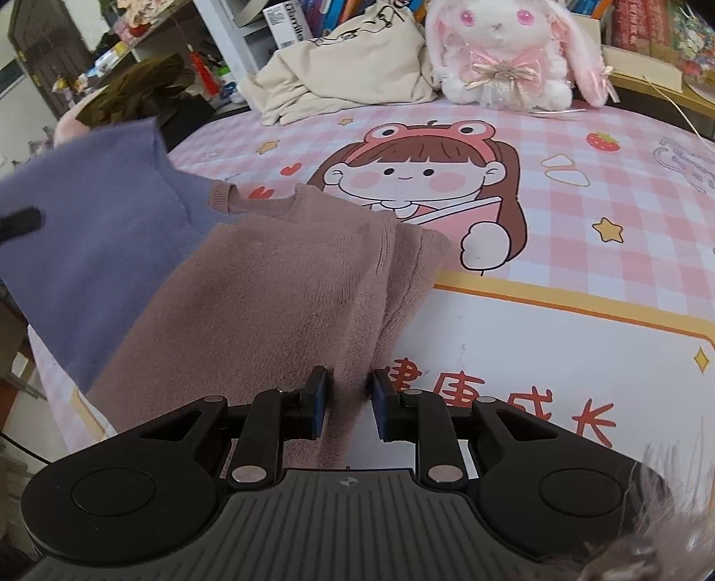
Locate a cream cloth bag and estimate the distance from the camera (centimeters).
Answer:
(353, 72), 38.4 centimeters

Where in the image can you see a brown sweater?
(277,286)

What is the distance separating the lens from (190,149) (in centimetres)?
54.6

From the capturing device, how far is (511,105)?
0.935 feet

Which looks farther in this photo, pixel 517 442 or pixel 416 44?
pixel 416 44

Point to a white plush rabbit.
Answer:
(505,49)

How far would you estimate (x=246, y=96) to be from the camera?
47.0 centimetres

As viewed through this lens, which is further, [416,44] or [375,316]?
[416,44]

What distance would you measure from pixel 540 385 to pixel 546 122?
282 millimetres

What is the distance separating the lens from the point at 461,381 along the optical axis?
155 mm

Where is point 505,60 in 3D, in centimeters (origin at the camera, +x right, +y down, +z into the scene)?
(16.4, -24.4, 24.9)

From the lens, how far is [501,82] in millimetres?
273

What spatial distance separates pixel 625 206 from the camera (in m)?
0.178

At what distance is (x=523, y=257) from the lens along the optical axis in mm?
185

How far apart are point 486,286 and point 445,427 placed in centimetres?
12.8

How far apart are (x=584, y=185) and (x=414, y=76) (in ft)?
0.840

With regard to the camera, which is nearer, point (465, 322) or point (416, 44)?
point (465, 322)

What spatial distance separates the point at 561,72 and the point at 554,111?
0.158 feet

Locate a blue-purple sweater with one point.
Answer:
(90, 242)

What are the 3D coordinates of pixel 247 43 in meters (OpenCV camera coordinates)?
(-0.180, -0.469, 0.463)

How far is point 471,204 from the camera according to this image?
0.225 metres
